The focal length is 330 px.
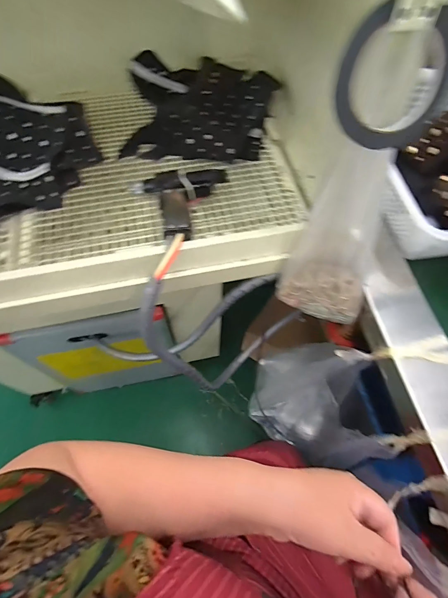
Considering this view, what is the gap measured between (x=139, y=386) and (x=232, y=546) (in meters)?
0.851

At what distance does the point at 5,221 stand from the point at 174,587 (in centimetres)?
51.7

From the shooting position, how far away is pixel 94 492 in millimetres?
263

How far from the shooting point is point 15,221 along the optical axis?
0.496 metres

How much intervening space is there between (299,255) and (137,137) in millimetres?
341

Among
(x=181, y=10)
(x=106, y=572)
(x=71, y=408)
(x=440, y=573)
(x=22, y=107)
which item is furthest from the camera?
(x=71, y=408)

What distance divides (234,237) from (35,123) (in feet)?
1.256

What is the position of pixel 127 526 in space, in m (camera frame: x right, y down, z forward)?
(-0.075, 0.177, 0.255)

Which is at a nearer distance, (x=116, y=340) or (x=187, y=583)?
(x=187, y=583)

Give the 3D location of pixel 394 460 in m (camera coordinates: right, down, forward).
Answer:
(0.254, 0.241, 0.488)

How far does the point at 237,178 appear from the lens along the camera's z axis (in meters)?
0.555

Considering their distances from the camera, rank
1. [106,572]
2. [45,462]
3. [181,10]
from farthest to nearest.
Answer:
1. [181,10]
2. [45,462]
3. [106,572]

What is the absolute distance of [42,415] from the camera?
1042mm

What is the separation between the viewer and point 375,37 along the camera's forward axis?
278 millimetres

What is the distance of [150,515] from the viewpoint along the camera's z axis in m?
0.261

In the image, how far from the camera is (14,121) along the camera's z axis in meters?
0.523

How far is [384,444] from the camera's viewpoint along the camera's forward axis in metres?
0.488

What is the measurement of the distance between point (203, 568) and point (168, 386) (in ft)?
3.130

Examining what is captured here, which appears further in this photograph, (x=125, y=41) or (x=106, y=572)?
(x=125, y=41)

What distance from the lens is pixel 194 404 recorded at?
1.118 metres

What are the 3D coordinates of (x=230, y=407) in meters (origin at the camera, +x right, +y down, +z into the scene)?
(0.023, 0.364, 1.094)

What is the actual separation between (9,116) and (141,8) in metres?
0.326

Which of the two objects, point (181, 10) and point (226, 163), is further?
point (181, 10)
